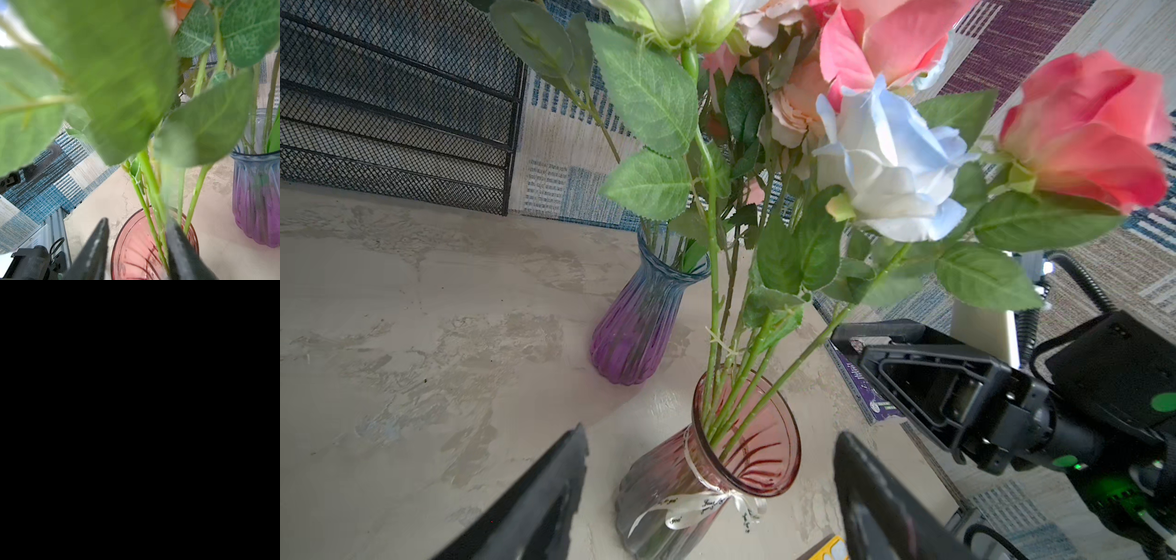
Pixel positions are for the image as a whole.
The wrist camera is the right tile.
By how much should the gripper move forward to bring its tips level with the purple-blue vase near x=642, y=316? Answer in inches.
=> 10.5 inches more.
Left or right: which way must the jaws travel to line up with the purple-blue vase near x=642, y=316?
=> I'm going with left.
